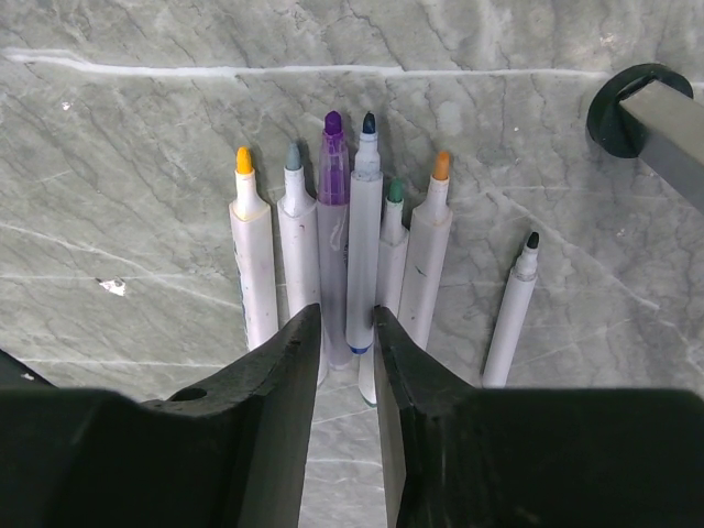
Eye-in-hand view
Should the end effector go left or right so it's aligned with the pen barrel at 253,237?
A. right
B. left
B. left

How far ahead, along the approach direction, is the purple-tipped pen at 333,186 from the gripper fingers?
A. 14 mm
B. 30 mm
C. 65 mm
A. 14 mm

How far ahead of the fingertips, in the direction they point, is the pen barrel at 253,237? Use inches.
0.4 in

